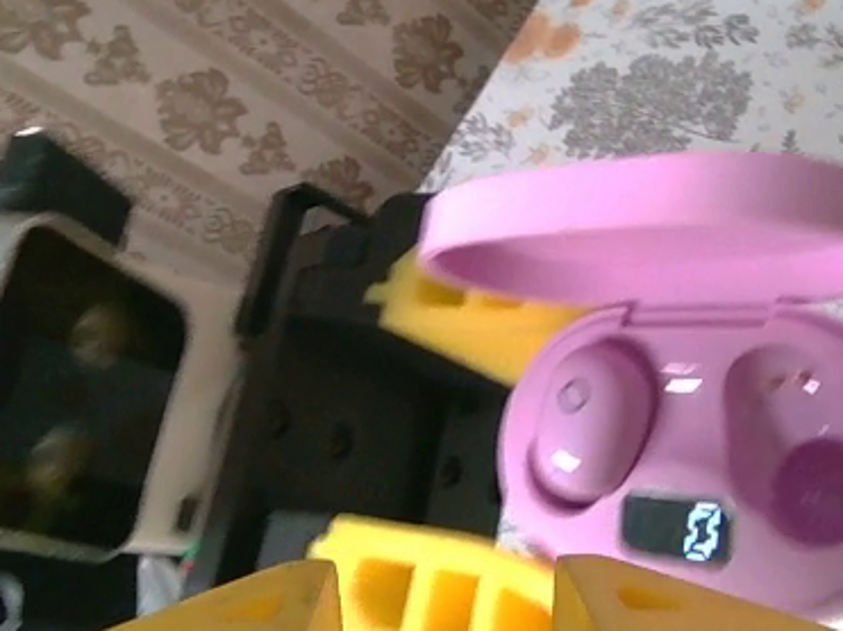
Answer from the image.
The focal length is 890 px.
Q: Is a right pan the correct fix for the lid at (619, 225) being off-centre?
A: Yes.
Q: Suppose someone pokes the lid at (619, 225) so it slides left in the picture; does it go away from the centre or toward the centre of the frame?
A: Toward the centre.
